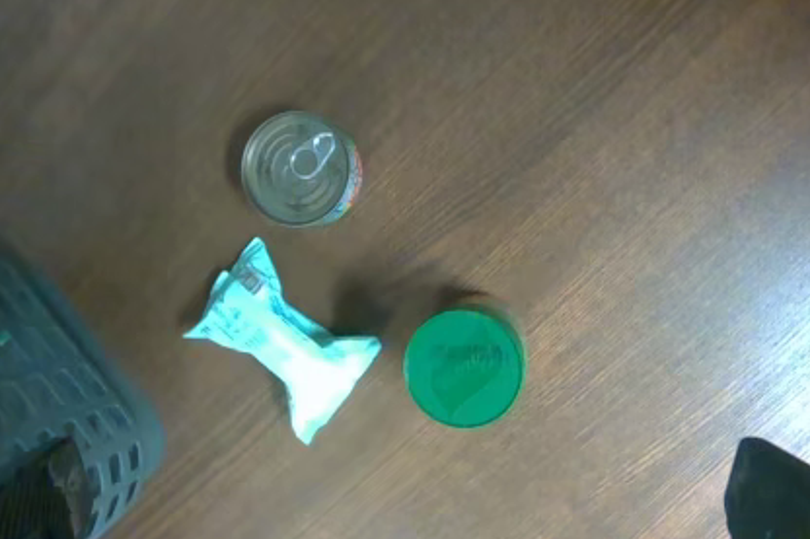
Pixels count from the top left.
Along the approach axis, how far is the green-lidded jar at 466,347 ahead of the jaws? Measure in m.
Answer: 0.218 m.
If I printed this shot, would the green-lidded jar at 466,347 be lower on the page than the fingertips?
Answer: No.
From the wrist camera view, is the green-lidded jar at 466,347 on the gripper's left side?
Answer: No.
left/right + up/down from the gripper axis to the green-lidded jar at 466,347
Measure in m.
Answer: 0.029 m to the right, 0.126 m down.
